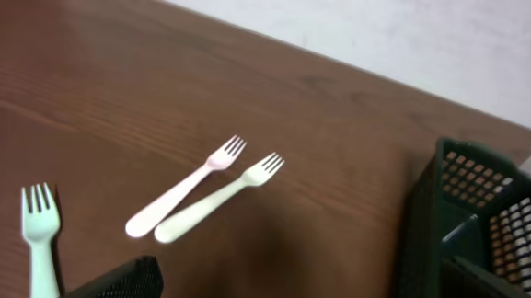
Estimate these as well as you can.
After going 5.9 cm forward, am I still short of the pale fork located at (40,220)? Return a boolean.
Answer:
true
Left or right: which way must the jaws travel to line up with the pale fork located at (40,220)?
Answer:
left
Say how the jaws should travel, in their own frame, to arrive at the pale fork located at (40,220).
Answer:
left 22.1 cm; down 8.4 cm; forward 13.9 cm
